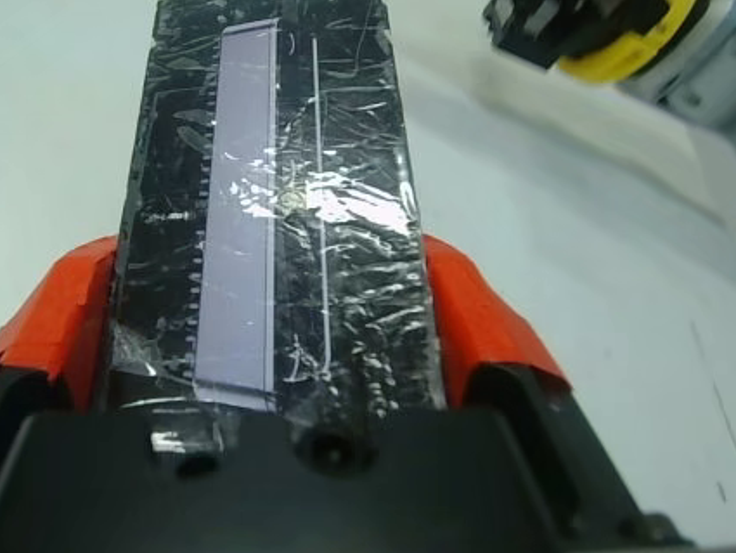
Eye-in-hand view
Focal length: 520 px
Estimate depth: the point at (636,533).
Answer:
About 2.6 inches.
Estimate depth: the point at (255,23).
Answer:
About 5.3 inches.
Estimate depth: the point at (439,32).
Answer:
About 12.3 inches.
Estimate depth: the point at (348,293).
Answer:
About 4.0 inches.
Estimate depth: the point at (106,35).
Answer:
About 7.2 inches.
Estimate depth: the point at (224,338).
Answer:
About 3.7 inches.
